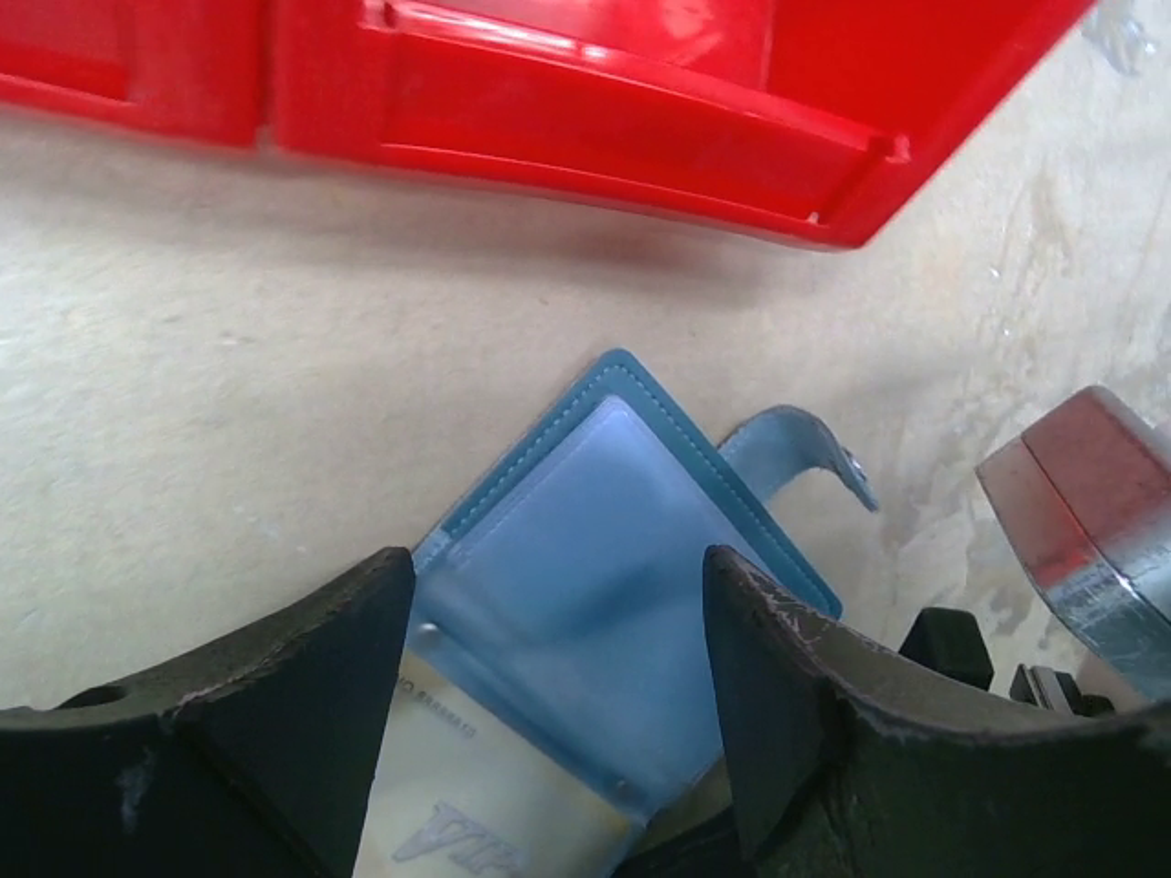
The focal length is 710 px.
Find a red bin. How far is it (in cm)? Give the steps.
Position in the image: (604, 110)
Edges: (105, 124), (979, 124)
Size in pixels = 979 - 105 = 874 px
Actual size ~ 14.2 cm
Depth = focal length * actual size / size in pixels = 710 * 14.2 / 874 = 11.5 cm
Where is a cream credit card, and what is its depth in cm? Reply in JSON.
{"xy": [494, 796], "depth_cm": 17.4}
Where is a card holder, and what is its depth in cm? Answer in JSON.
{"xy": [586, 531], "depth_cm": 16.7}
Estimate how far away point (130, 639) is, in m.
0.137
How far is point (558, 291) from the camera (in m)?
0.160
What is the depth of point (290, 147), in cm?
10.6
